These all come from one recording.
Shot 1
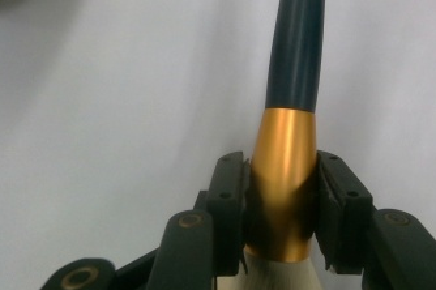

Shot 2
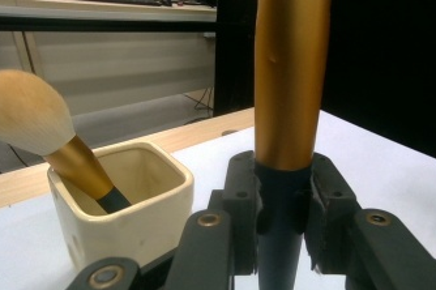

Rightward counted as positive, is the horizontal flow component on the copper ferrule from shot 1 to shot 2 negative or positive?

negative

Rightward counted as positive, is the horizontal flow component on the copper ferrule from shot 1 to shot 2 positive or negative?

negative

